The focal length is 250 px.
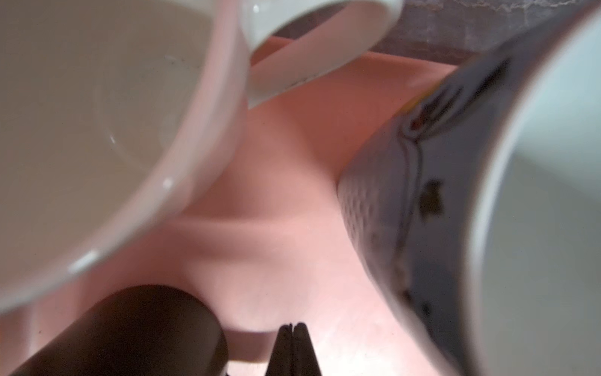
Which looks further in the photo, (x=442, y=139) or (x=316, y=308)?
(x=316, y=308)

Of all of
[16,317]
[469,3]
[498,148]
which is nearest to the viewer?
[498,148]

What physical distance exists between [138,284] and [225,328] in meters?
0.051

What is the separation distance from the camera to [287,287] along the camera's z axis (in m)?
0.139

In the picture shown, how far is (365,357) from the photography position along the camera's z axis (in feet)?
0.490

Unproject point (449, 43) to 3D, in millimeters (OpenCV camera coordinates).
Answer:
(83, -75, 147)

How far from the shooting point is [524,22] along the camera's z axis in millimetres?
153

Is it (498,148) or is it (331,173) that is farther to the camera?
(331,173)

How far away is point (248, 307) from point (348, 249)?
62 mm

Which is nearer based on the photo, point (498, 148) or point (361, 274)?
point (498, 148)

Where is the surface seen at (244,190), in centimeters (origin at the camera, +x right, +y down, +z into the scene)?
(-3.0, 0.1, 13.5)

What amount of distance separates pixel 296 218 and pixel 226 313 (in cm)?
6.1

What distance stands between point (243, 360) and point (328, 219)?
0.087m

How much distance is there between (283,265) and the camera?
13.8cm

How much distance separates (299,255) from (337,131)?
0.067m

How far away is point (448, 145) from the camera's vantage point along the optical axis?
42mm

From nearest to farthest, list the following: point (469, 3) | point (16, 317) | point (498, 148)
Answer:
point (498, 148)
point (16, 317)
point (469, 3)

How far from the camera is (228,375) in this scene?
13.7 cm

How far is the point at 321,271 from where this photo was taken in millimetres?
142

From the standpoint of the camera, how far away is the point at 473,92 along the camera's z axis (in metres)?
0.043

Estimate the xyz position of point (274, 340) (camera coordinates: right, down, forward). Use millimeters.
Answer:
(-15, 80, 140)

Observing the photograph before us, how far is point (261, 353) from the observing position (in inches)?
5.50

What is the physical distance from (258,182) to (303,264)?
0.159ft
